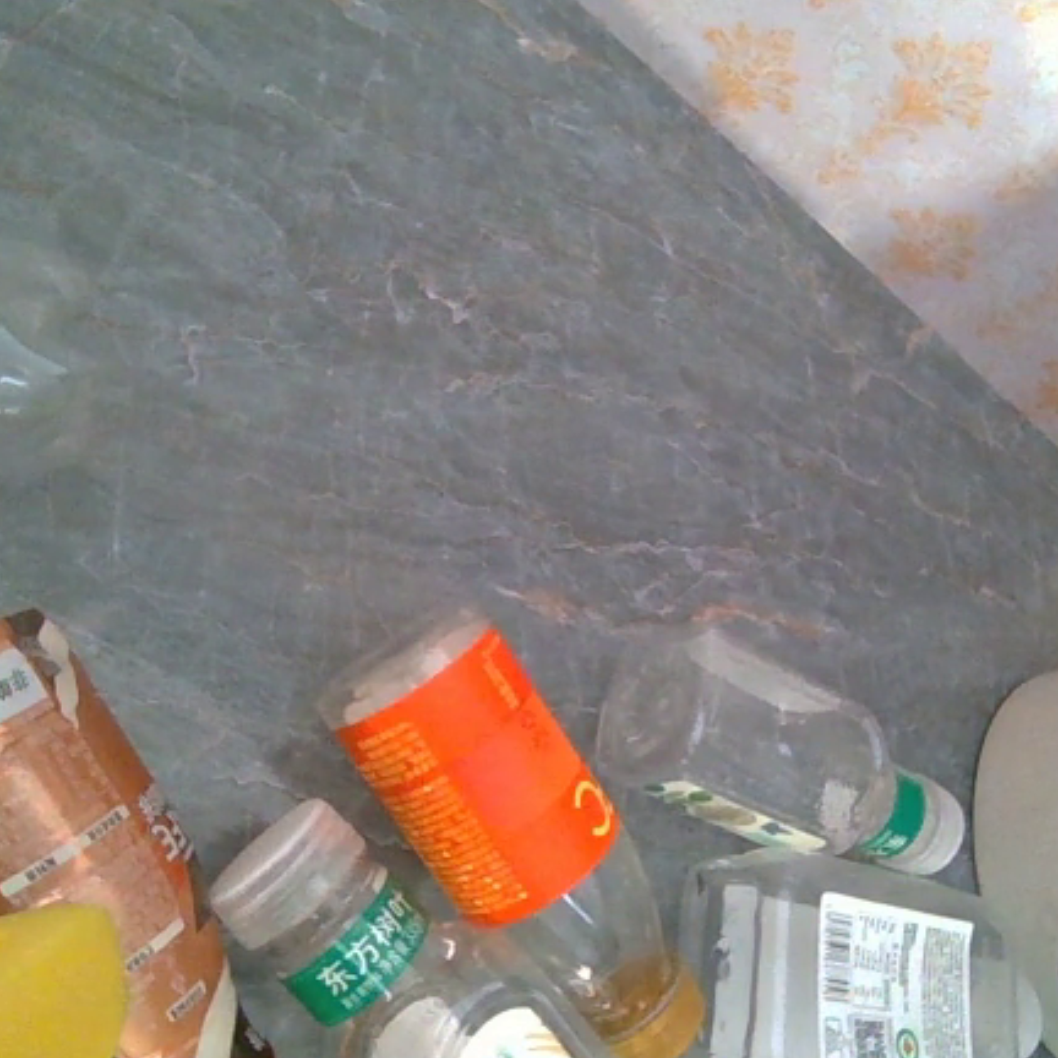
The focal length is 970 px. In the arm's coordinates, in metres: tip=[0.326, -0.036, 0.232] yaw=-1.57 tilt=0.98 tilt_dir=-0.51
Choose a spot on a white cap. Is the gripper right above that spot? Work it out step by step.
White cap: at (282, 877)
Where the gripper would land: (168, 932)
Error right in the picture ~ 0.028 m
Error up in the picture ~ 0.014 m
Picture right, in the arm's axes = (cos(yaw), sin(yaw)) = (cos(-1.57), sin(-1.57)) = (0.001, -1.000)
Picture up, in the arm's axes = (-sin(yaw), cos(yaw)) = (1.000, 0.001)
Move = error right * picture right + error up * picture up = 0.028 * (0.001, -1.000) + 0.014 * (1.000, 0.001) = (0.014, -0.028) m
Target = tip + move = (0.326, -0.036) + (0.014, -0.028) = (0.340, -0.064) m
Distance to move = sqrt(0.014**2 + (-0.028)**2) = 0.031 m
Lined up (within 0.02 m)? 0.031 >= 0.02, so no
